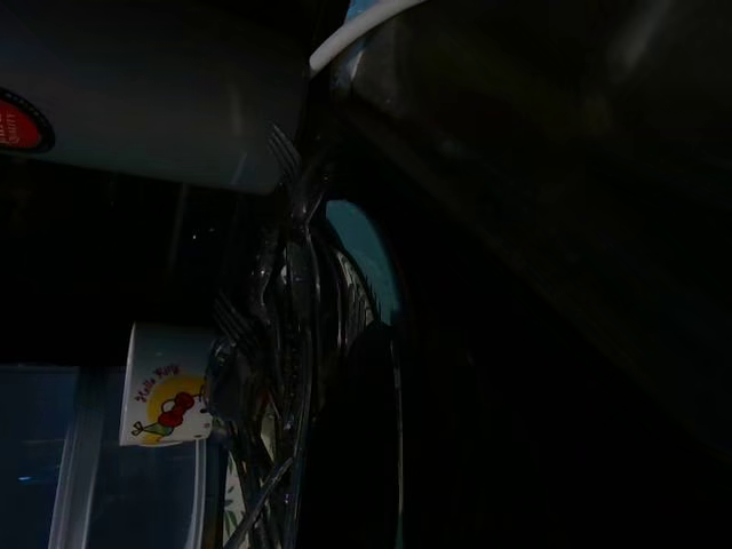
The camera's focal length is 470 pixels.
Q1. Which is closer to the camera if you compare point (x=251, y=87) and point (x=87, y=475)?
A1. Point (x=251, y=87).

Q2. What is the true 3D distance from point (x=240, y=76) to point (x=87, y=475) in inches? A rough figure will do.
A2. 12 in.

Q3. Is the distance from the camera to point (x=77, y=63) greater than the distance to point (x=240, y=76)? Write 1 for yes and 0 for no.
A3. 0

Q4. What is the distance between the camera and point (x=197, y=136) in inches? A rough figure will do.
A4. 11 in.

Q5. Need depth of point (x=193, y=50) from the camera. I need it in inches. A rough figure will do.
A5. 11 in.

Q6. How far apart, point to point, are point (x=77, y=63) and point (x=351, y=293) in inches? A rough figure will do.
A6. 9 in.

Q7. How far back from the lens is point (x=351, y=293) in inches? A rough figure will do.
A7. 4 in.

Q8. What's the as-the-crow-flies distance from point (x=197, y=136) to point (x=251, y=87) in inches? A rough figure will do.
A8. 2 in.

